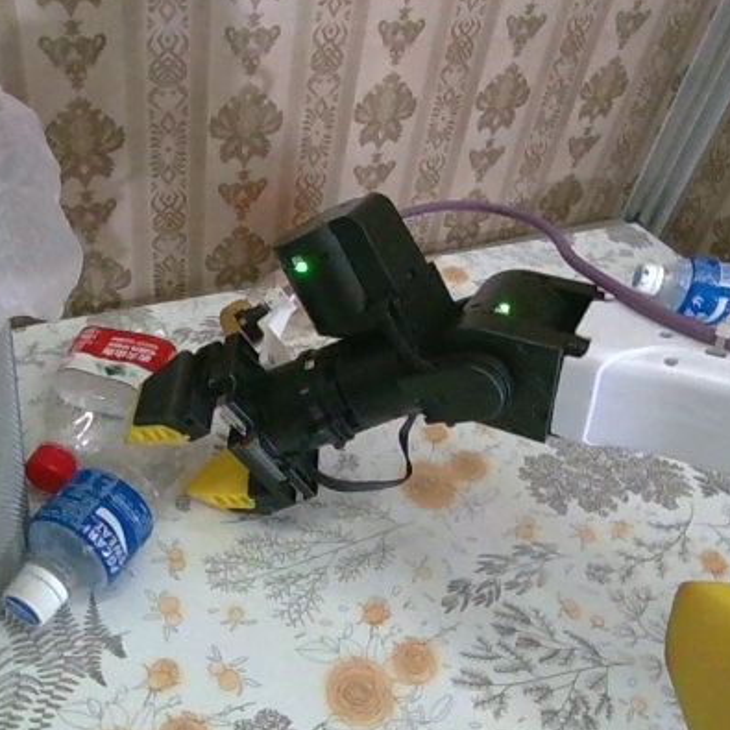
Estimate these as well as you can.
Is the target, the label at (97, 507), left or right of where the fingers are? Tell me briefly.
The label at (97, 507) lies to the gripper's left.
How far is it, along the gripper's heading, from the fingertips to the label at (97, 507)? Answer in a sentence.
The fingertips would come level with the label at (97, 507) after a forward move of 278 millimeters.
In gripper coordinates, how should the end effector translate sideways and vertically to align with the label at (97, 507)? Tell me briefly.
You'd move 115 millimeters left and 193 millimeters down.
